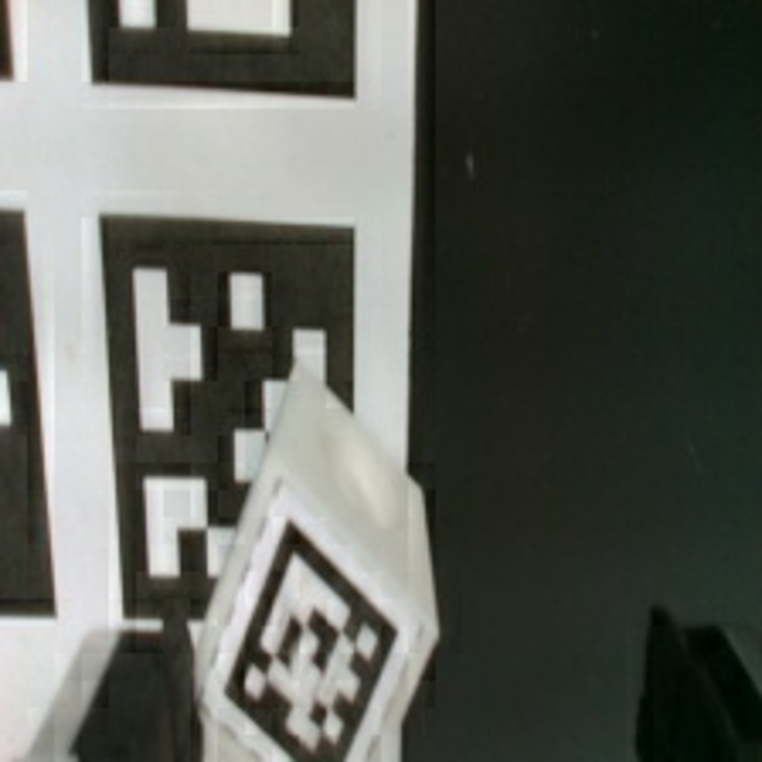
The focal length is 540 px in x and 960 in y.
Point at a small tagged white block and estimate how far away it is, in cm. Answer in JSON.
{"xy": [321, 627], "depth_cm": 8.2}
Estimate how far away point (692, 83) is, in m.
0.099
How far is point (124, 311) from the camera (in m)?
0.104
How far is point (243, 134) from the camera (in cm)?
9.9
